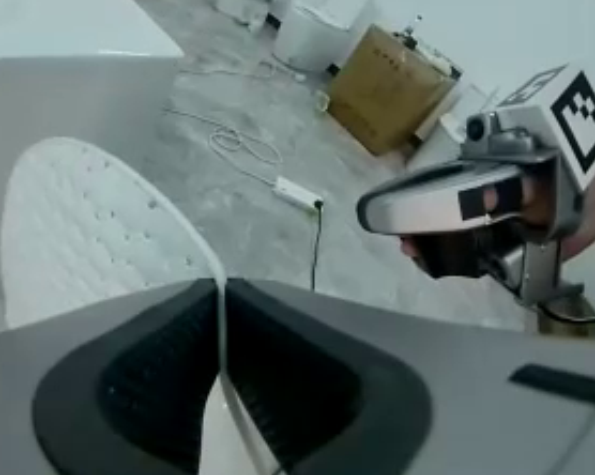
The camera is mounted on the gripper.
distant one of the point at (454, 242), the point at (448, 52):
point at (448, 52)
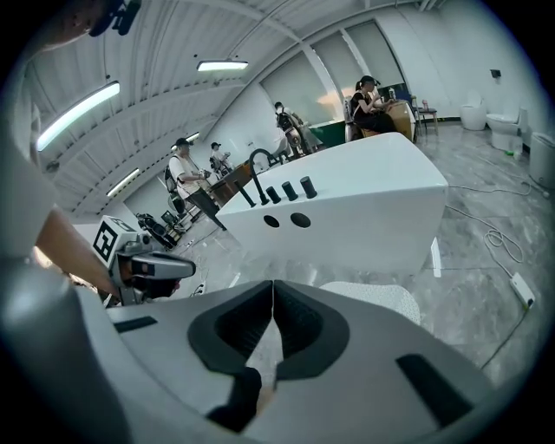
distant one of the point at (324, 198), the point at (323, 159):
point at (323, 159)
